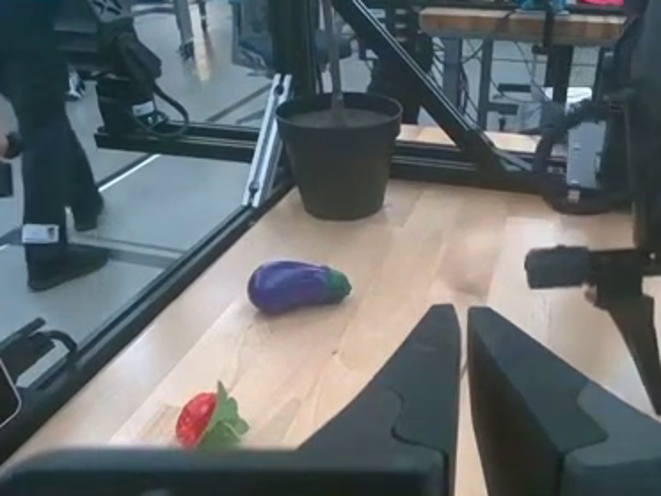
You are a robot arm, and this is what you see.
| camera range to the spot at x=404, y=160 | 64.1 centimetres |
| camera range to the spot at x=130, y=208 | 255.8 centimetres |
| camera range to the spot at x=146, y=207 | 256.6 centimetres |
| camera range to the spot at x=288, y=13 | 58.0 centimetres |
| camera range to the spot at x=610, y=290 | 29.9 centimetres |
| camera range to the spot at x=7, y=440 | 34.6 centimetres |
